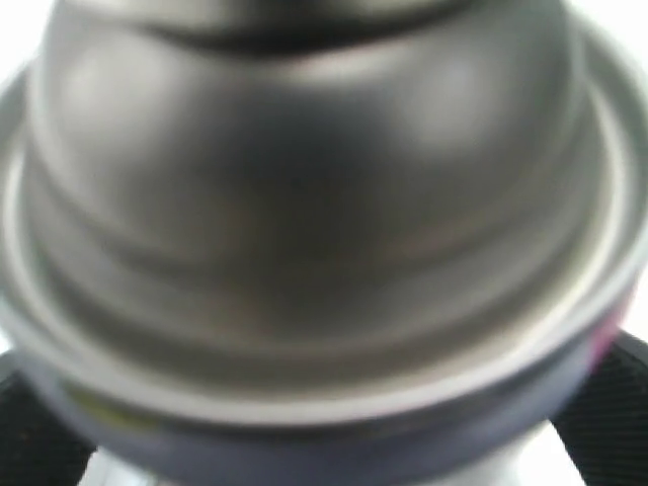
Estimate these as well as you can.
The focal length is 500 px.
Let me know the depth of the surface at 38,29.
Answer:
The surface at 38,29 has a depth from the camera of 307 mm.
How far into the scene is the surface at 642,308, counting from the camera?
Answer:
The distance between the camera and the surface at 642,308 comes out to 176 mm.
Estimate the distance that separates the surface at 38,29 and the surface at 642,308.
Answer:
Going straight from the surface at 38,29 to the surface at 642,308 covers 346 mm.
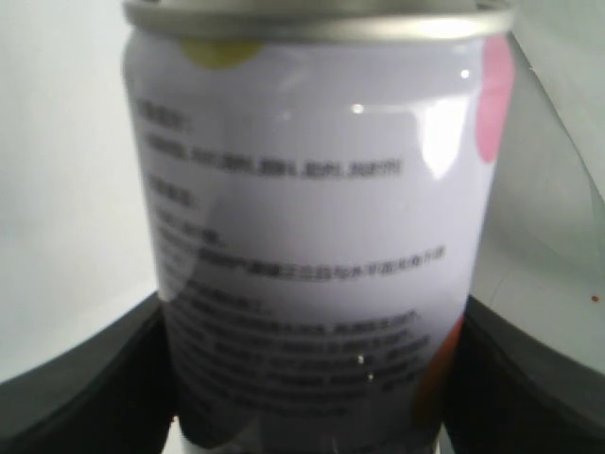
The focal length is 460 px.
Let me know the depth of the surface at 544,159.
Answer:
The surface at 544,159 has a depth from the camera of 662 mm.
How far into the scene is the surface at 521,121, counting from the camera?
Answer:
The distance between the camera and the surface at 521,121 comes out to 660 mm.
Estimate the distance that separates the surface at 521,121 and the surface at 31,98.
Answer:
Going straight from the surface at 521,121 to the surface at 31,98 covers 640 mm.
